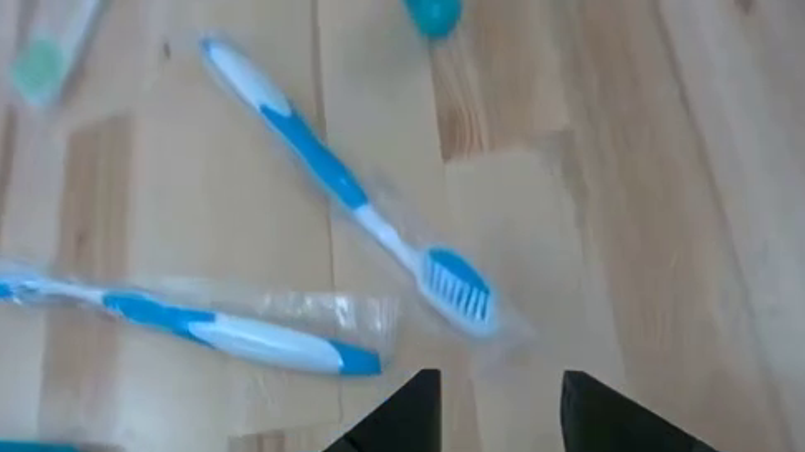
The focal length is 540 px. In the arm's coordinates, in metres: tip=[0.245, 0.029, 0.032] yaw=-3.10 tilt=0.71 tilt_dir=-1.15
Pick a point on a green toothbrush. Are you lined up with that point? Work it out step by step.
Green toothbrush: at (47, 60)
Going straight down, the gripper lands at: (538, 409)
Gap right in the picture ≈ -0.238 m
Gap up in the picture ≈ 0.176 m
Picture right, in the arm's axes = (cos(yaw), sin(yaw)) = (cos(-3.10), sin(-3.10)) = (-0.999, -0.042)
Picture up, in the arm's axes = (-sin(yaw), cos(yaw)) = (0.042, -0.999)
Move = gap right * picture right + gap up * picture up = -0.238 * (-0.999, -0.042) + 0.176 * (0.042, -0.999) = (0.245, -0.166) m
New position = tip + move = (0.245, 0.029) + (0.245, -0.166) = (0.490, -0.137) m
Length of the move = sqrt(0.245^2 + (-0.166)^2) = 0.296 m
Lined up (within 0.02 m)? 0.296 >= 0.02, so no
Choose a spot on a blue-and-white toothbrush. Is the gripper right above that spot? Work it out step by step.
Blue-and-white toothbrush: at (456, 288)
Going straight down, the gripper lands at: (538, 409)
Gap right in the picture ≈ -0.022 m
Gap up in the picture ≈ 0.035 m
Picture right, in the arm's axes = (cos(yaw), sin(yaw)) = (cos(-3.10), sin(-3.10)) = (-0.999, -0.042)
Picture up, in the arm's axes = (-sin(yaw), cos(yaw)) = (0.042, -0.999)
Move = gap right * picture right + gap up * picture up = -0.022 * (-0.999, -0.042) + 0.035 * (0.042, -0.999) = (0.023, -0.034) m
New position = tip + move = (0.245, 0.029) + (0.023, -0.034) = (0.268, -0.005) m
Length of the move = sqrt(0.023^2 + (-0.034)^2) = 0.041 m
Lined up (within 0.02 m)? 0.041 >= 0.02, so no
